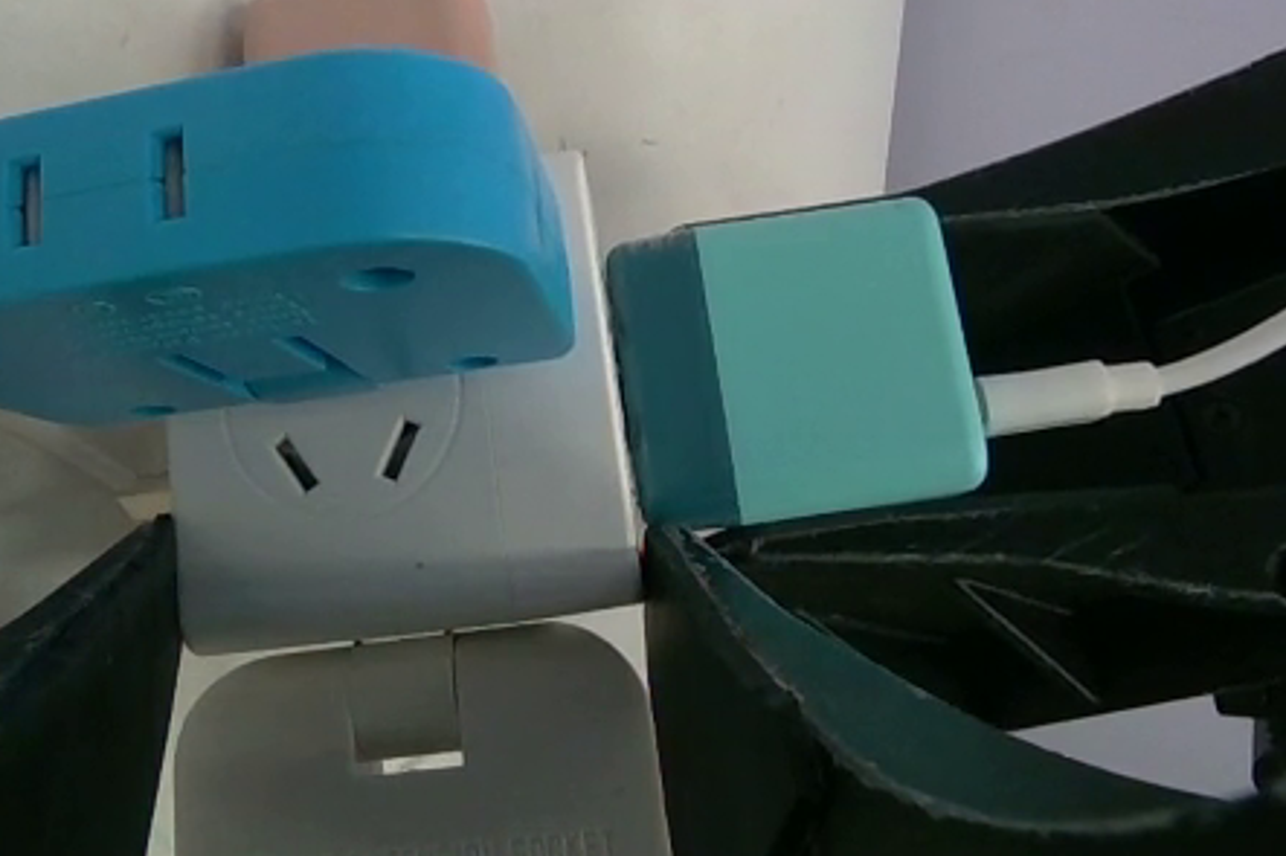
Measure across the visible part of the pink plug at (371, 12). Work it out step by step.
Actual size: about 4.2 cm
Opposite edges: (243, 8), (490, 16)
Size in pixels = sqrt((490 - 243)^2 + (16 - 8)^2) = 247 px
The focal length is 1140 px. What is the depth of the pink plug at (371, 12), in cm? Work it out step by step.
Distance = focal length * actual size / size in pixels = 1140 * 4.2 / 247 = 19.4 cm
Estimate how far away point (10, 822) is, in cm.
9.0
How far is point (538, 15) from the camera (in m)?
0.287
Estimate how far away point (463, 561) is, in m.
0.137
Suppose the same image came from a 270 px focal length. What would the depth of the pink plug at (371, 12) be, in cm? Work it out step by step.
Distance = focal length * actual size / size in pixels = 270 * 4.2 / 247 = 4.6 cm
